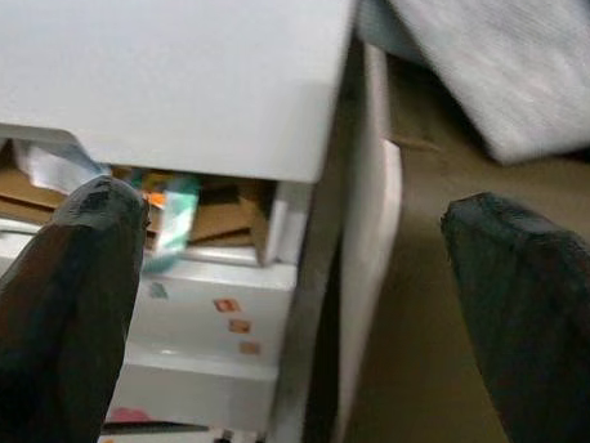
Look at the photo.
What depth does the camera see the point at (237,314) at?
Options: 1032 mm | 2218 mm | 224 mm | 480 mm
480 mm
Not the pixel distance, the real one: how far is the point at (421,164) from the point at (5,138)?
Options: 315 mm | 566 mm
315 mm
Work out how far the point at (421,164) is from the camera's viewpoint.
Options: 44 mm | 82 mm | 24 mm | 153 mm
153 mm
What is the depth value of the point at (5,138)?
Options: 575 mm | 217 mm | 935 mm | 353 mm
353 mm
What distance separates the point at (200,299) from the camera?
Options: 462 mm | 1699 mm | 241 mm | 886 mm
462 mm
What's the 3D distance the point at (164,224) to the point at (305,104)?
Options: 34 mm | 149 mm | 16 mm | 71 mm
149 mm
